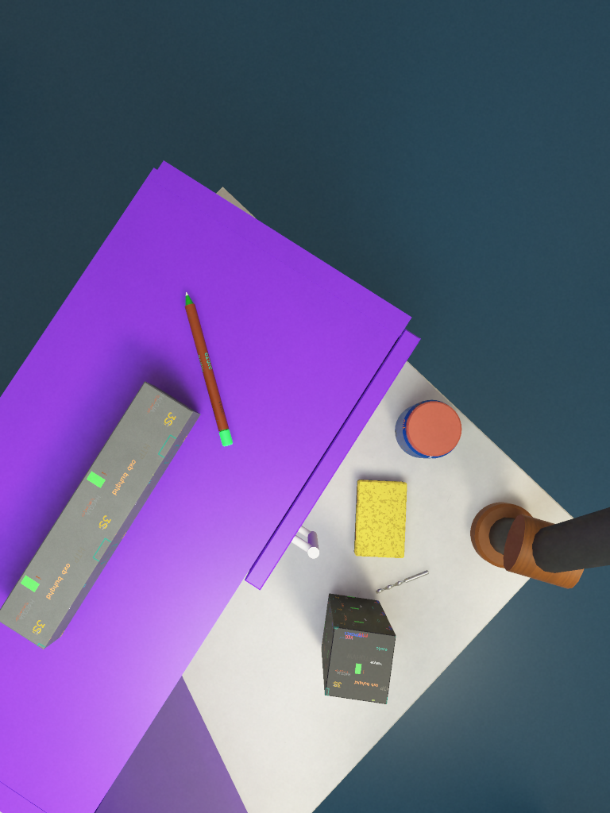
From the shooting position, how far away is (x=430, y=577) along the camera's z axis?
3.367 feet

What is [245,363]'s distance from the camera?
1.903 ft

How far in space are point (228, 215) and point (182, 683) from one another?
0.66 meters

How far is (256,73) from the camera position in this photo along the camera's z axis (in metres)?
1.99

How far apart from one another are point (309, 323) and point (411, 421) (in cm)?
38.0

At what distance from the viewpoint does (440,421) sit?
93.1 centimetres

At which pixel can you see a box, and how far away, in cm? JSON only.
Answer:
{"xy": [357, 649], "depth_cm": 82.5}

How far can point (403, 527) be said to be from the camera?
3.297ft

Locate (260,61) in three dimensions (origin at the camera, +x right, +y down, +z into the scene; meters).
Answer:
(-0.114, -0.893, 1.992)

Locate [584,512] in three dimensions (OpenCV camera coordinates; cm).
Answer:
(69.6, 26.4, 191.8)

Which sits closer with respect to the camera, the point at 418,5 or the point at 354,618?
the point at 354,618

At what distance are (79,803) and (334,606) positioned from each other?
1.421 feet

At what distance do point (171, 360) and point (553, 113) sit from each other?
5.709ft

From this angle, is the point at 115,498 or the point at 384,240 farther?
the point at 384,240

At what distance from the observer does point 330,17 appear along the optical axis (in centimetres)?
199.9

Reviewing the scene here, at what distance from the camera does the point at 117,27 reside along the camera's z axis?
2.00 metres

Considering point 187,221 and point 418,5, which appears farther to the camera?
point 418,5

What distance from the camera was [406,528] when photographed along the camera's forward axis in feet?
3.38
